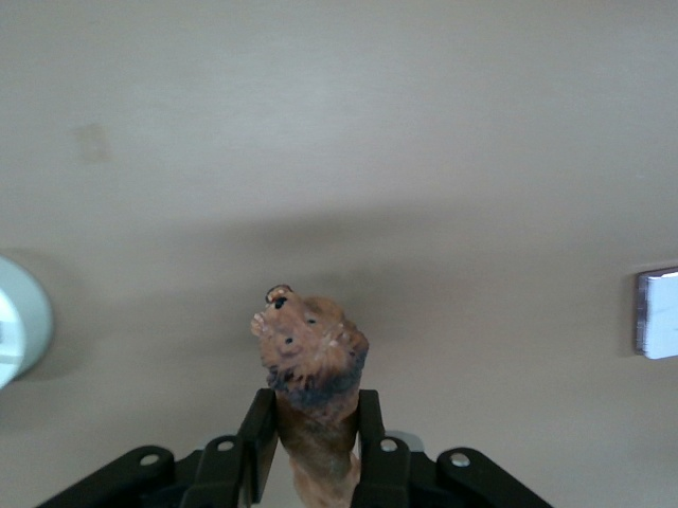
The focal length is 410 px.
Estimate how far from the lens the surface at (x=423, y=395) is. approx. 0.398 m
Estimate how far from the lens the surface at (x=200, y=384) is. approx. 0.374 m
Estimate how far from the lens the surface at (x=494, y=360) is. approx. 0.397 m
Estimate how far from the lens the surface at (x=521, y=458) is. approx. 0.427 m
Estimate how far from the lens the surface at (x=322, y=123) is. approx. 0.331 m
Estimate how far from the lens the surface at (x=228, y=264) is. approx. 0.351 m
